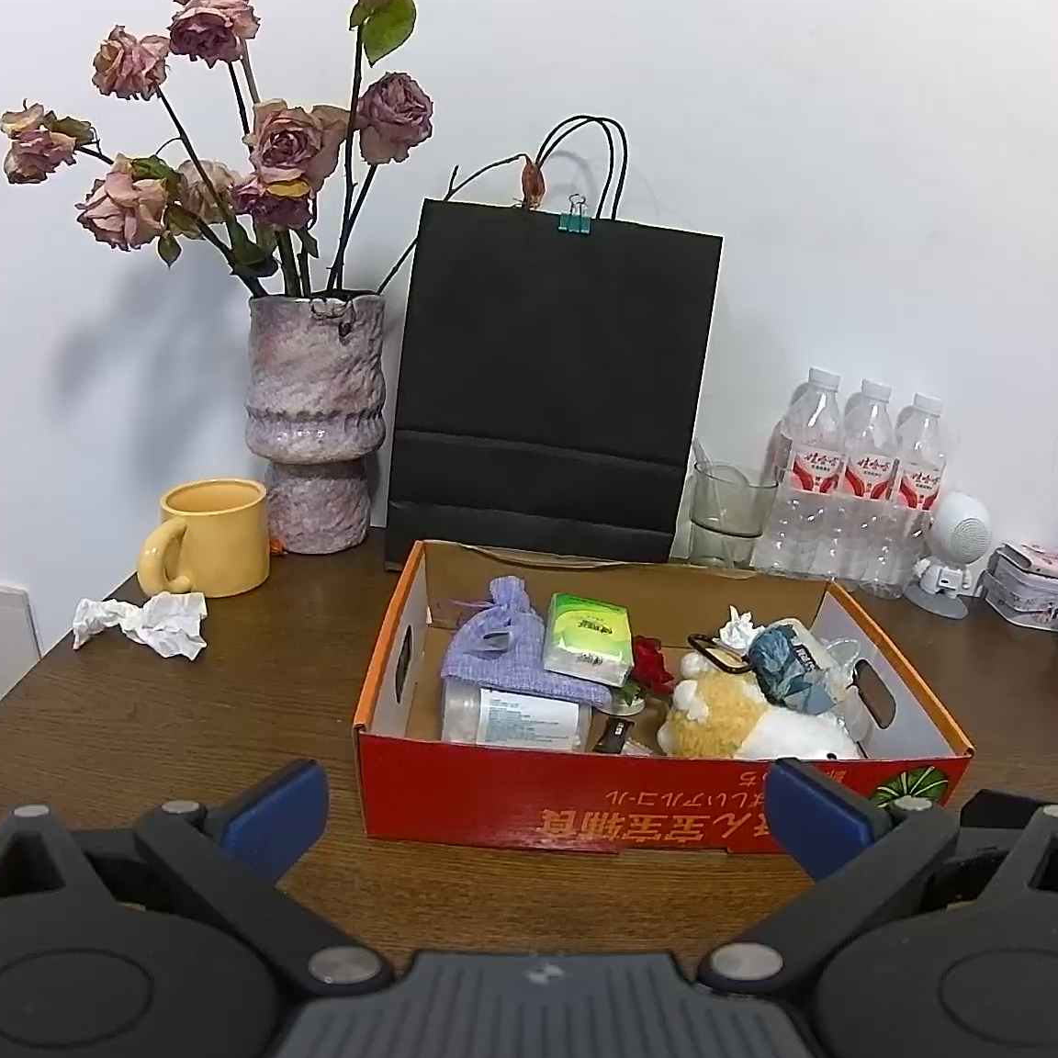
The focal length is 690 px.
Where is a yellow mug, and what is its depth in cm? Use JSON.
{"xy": [212, 539], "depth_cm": 50.0}
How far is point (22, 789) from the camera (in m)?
0.299
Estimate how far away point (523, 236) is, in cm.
50.5
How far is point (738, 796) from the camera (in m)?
0.316
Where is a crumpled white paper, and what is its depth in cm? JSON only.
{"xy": [141, 624], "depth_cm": 44.5}
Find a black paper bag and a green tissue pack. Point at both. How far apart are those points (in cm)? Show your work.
Black paper bag: at (552, 386), depth ≈ 55.0 cm
Green tissue pack: at (590, 637), depth ≈ 40.0 cm
Offset across the image ≈ 19.8 cm
Depth offset = 55.0 - 40.0 = 15.0 cm
Straight-line distance = √(offset across the image² + depth offset²) = √(19.8² + 15.0²) = 24.8 cm
